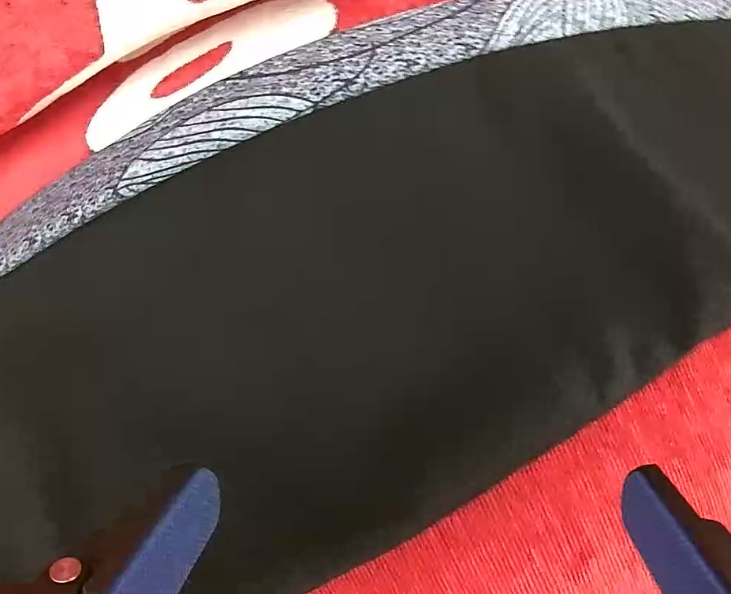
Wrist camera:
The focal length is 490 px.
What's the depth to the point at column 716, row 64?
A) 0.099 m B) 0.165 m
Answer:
B)
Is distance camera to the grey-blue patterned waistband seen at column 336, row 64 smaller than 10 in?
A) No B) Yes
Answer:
B)
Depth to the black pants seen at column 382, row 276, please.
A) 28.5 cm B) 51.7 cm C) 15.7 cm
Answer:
C)
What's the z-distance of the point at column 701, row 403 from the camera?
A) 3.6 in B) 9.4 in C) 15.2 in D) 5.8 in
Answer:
D)
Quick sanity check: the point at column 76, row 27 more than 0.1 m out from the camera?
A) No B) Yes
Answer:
B)
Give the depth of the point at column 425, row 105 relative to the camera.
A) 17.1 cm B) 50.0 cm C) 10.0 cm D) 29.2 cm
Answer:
A)
